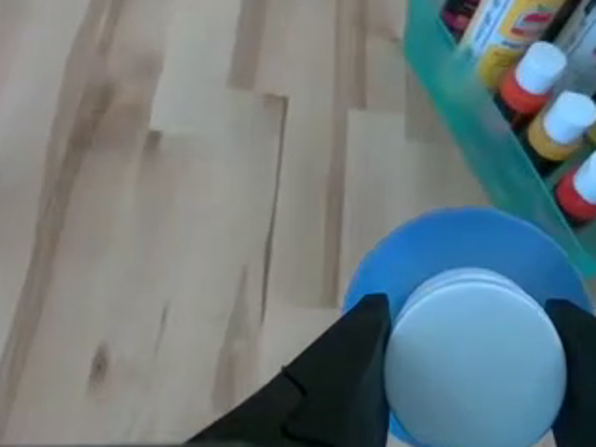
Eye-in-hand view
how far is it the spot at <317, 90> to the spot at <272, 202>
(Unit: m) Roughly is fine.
0.10 metres.
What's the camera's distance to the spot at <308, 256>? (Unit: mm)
390 millimetres.
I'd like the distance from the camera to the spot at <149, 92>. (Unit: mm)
429 millimetres.
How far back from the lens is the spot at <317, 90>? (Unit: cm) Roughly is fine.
45 centimetres.
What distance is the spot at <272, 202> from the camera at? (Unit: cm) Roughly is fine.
40 centimetres.
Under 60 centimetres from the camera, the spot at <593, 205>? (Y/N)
Y.
